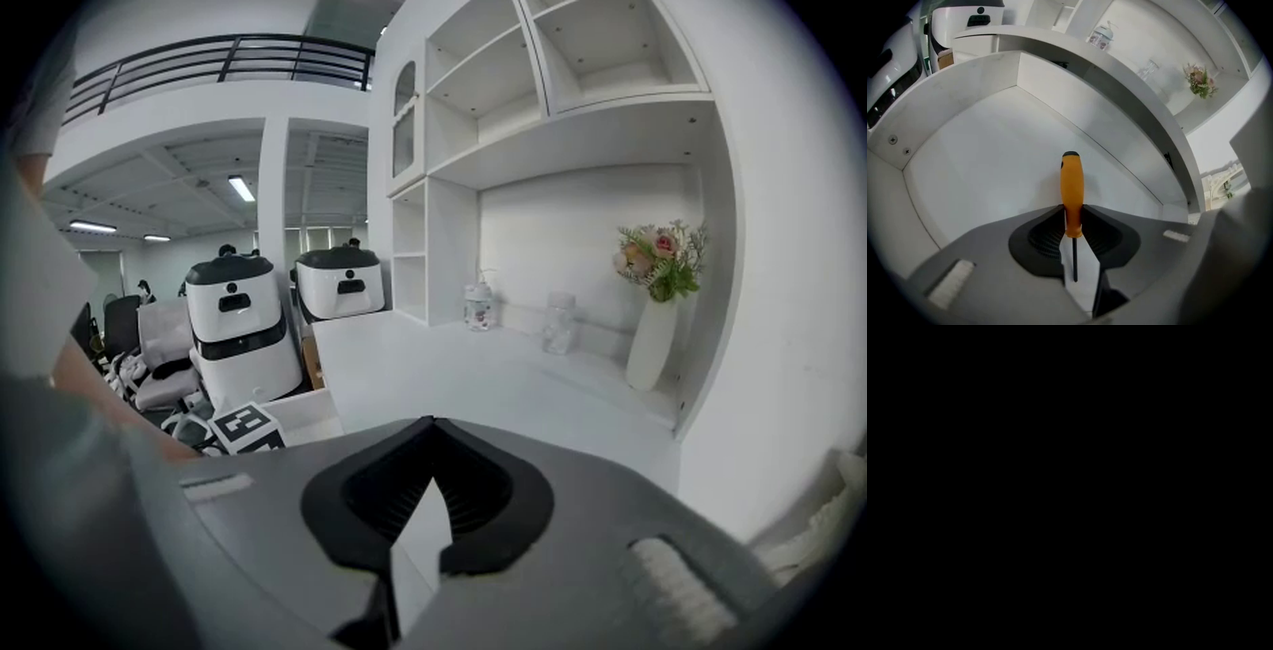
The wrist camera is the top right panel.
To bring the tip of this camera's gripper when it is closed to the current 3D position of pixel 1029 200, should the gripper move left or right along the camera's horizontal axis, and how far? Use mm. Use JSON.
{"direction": "left", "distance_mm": 58}

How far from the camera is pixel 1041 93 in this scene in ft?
0.564

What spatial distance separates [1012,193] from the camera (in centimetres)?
10.0

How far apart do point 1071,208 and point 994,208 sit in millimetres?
88

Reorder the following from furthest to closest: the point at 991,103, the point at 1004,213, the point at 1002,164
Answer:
the point at 991,103
the point at 1002,164
the point at 1004,213

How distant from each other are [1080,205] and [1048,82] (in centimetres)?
21.1

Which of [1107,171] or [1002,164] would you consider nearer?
[1002,164]

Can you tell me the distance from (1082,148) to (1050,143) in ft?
0.198

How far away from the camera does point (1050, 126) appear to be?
6.53 inches

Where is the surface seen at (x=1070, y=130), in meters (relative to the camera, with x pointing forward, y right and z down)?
(0.182, 0.000, -0.061)

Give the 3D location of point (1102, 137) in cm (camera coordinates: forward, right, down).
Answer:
(18.3, 6.2, -4.7)

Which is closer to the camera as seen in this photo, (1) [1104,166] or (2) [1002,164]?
(2) [1002,164]

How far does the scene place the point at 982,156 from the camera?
9.9cm

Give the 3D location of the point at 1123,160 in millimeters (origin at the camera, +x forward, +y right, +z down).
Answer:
(194, 115, -1)

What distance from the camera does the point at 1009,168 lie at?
0.110 metres

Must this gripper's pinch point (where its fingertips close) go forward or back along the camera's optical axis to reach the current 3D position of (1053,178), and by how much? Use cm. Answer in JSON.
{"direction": "forward", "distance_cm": 2.0}

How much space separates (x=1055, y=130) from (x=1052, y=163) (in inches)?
2.52

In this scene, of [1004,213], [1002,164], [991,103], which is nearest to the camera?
[1004,213]

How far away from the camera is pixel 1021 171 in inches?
4.54

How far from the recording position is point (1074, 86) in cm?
13.7

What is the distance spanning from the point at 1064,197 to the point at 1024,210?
1.99 inches

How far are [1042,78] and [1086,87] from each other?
0.090 meters

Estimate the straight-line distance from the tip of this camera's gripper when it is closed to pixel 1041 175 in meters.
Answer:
0.060

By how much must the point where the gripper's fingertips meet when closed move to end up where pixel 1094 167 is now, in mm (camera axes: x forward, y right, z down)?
(57, 34, -41)

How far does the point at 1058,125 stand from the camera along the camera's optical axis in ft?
0.573

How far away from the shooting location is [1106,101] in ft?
0.434

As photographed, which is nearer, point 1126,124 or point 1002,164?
point 1002,164
